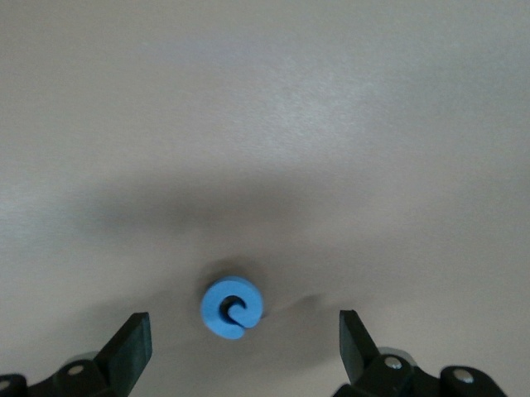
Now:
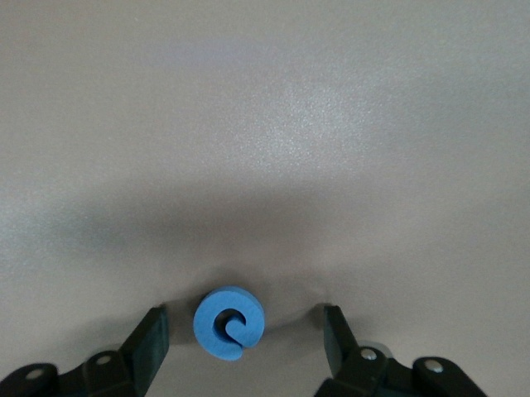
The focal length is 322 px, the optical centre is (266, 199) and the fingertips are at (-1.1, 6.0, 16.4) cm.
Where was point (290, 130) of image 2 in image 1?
[287, 120]
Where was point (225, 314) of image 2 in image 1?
[228, 300]
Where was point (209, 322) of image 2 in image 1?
[214, 306]
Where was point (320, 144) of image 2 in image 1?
[317, 132]
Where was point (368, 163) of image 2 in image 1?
[364, 148]
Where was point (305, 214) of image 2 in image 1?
[303, 201]
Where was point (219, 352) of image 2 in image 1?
[224, 332]
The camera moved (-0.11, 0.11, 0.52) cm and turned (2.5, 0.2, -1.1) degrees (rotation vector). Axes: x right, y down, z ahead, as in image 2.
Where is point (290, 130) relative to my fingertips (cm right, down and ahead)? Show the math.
In image 1: (287, 120)
Lens distortion: small
Corrected for the turn = (287, 120) rotated by (-2.5, -0.2, 1.1) degrees = (287, 135)
Parallax in y = 135 - 130 = 5 px, too small to triangulate
Depth by eye ≈ 14.5 cm
Right of the camera = (x - centre x) · depth / focal length = (290 - 266) · 14.5 / 322 = 1.1 cm
Down from the camera = (y - centre y) · depth / focal length = (130 - 199) · 14.5 / 322 = -3.1 cm
Offset = (right, down, depth) - fingertips = (1.1, -3.1, 14.5) - (-1.1, 6.0, 16.4) = (2.2, -9.1, -1.9) cm
If I closed now, would that point be between the fingertips? no
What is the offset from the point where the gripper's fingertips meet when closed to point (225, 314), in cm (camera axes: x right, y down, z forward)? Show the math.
In image 1: (228, 300)
Lens distortion: small
Corrected for the turn = (228, 300) rotated by (-2.5, -0.2, 1.1) degrees = (224, 315)
Parallax in x = 224 - 225 = -1 px, too small to triangulate
Depth by eye ≈ 15.0 cm
Right of the camera = (x - centre x) · depth / focal length = (225 - 266) · 15.0 / 322 = -1.9 cm
Down from the camera = (y - centre y) · depth / focal length = (314 - 199) · 15.0 / 322 = 5.4 cm
Offset = (right, down, depth) - fingertips = (-1.9, 5.4, 15.0) - (-1.1, 6.0, 16.4) = (-0.8, -0.6, -1.4) cm
If I closed now, would that point be between the fingertips? yes
